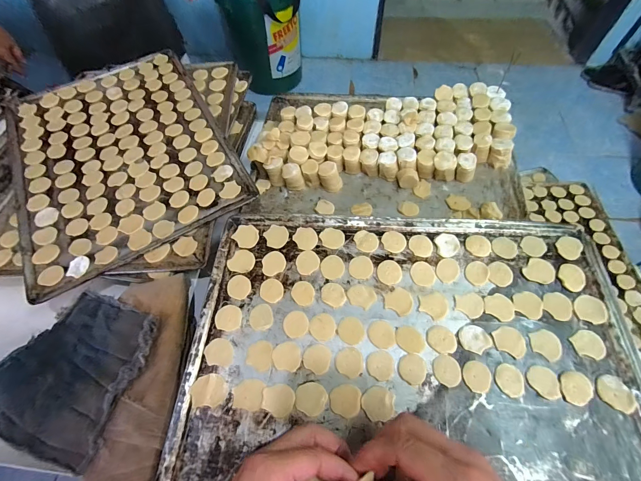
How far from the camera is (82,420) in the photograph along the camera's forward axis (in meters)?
0.327

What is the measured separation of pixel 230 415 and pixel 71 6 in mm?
1175

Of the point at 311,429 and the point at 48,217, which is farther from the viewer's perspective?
the point at 48,217

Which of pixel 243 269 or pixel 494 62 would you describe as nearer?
pixel 243 269

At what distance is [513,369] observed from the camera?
0.312m

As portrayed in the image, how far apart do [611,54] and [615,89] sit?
22.2cm

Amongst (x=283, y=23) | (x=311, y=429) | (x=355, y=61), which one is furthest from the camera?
(x=355, y=61)

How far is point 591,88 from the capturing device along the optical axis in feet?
5.814

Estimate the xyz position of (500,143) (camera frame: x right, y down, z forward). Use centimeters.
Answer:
(29.5, -15.9, 49.5)

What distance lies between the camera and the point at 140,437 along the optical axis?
315mm

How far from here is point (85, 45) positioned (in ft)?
2.841

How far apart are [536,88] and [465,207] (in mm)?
1986

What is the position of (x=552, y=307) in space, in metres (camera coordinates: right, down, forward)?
(0.261, 0.075, 0.339)

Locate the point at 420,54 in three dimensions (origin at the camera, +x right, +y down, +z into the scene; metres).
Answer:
(0.730, -1.351, 2.189)

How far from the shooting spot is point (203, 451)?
0.287 meters

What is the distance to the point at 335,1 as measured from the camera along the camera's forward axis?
1.807 metres

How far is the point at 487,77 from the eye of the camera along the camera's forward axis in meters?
1.904

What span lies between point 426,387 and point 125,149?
0.579 metres

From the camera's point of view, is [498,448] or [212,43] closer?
[498,448]

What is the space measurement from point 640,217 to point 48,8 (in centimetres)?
233.8

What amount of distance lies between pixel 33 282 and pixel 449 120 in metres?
0.674

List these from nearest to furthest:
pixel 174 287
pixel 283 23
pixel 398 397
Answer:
pixel 398 397 → pixel 174 287 → pixel 283 23

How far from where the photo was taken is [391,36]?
2.197m
